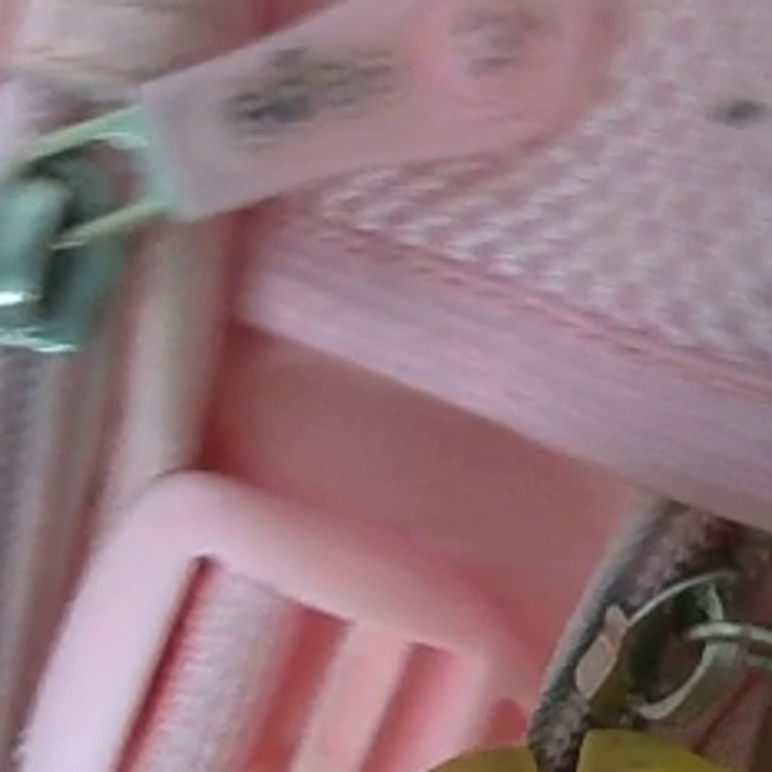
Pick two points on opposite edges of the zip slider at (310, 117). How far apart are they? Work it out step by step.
Physical size ≈ 3.3 cm
Endpoints: (136, 190), (592, 0)
Size in pixels = sqrt((592 - 136)^2 + (190 - 0)^2) = 494 px
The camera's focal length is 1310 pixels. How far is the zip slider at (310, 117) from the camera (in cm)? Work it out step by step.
Depth = focal length * physical size / size in pixels = 1310 * 3.3 / 494 = 8.8 cm
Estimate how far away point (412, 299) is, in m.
0.091
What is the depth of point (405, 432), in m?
0.097
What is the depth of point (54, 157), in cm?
9.1
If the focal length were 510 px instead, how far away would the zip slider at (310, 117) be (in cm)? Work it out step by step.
Depth = focal length * physical size / size in pixels = 510 * 3.3 / 494 = 3.4 cm
